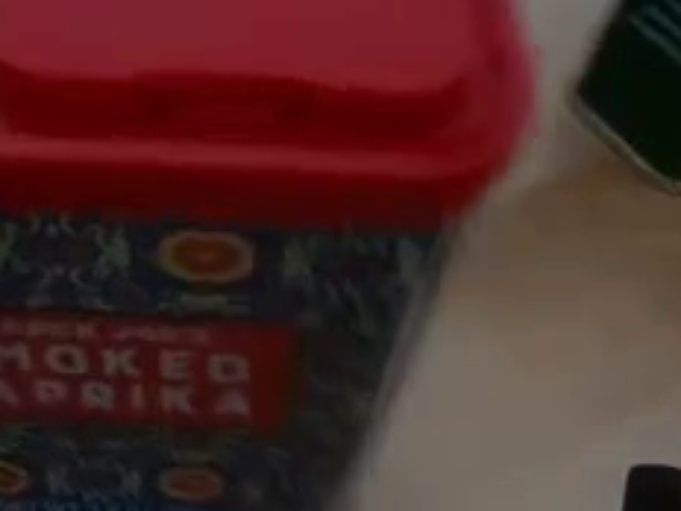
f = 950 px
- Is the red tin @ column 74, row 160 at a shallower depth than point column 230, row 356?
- Yes.
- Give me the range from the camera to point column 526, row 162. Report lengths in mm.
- 179 millimeters.
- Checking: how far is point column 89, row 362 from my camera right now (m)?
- 0.081 meters.
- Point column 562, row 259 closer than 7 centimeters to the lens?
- No.
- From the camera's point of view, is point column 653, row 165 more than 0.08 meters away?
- Yes.
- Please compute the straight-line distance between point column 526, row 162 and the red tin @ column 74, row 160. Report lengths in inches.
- 5.0 inches.
